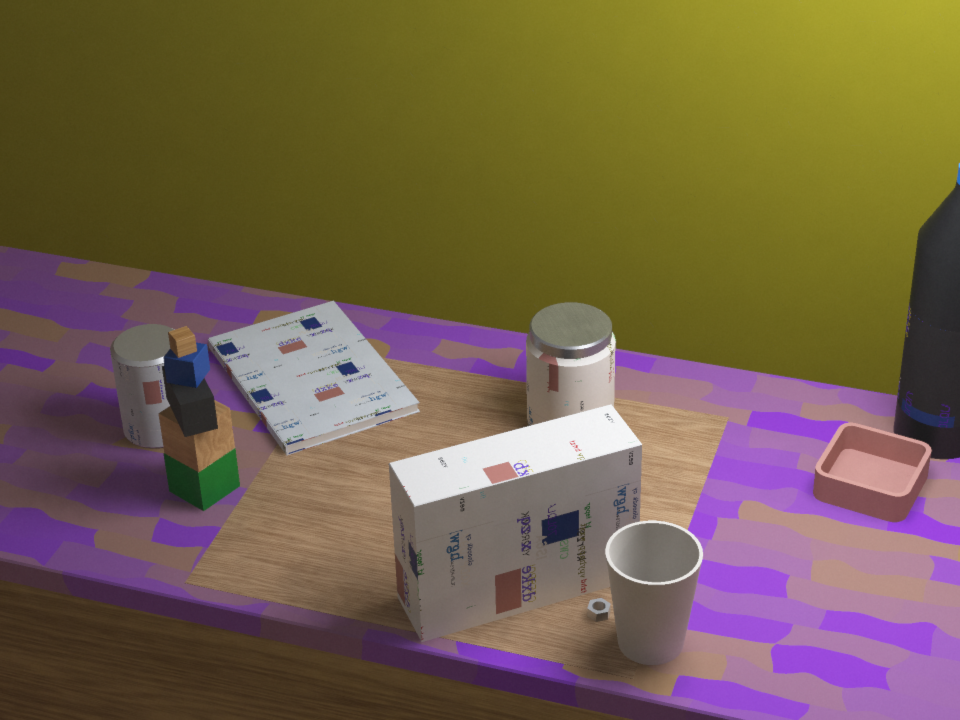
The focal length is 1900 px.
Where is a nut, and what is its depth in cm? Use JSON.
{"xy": [596, 607], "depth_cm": 173.9}
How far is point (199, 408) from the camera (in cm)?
179.4
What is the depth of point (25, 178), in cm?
254.1
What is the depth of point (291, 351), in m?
2.068
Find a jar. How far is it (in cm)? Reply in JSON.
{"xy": [569, 362], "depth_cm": 187.7}
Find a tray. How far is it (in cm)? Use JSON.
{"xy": [872, 472], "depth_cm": 188.9}
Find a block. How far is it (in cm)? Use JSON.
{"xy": [192, 407], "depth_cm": 179.1}
